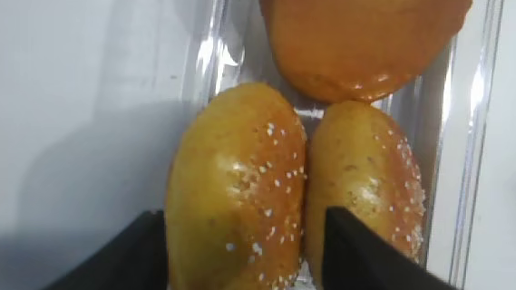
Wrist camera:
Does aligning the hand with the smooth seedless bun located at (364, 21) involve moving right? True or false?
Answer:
True
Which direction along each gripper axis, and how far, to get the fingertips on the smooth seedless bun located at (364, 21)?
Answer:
Right 5.2 centimetres, up 5.4 centimetres and forward 9.5 centimetres
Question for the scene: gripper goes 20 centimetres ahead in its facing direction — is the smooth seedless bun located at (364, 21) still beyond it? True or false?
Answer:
False
